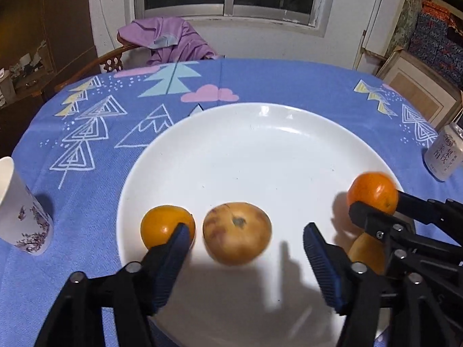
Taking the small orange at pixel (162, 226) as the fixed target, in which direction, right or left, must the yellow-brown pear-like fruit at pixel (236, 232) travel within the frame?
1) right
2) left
2)
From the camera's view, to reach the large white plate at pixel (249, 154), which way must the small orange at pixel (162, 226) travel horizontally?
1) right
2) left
1)
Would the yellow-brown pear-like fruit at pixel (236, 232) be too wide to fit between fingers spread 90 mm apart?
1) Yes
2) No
2)
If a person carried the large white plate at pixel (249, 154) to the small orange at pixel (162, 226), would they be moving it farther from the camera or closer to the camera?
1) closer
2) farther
1)
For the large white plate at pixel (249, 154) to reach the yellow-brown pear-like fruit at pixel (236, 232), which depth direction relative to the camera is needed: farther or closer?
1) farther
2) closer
2)
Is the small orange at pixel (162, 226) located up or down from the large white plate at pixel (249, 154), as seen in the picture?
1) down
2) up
1)
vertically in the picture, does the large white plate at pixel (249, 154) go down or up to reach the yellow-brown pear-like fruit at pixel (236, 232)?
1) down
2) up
1)
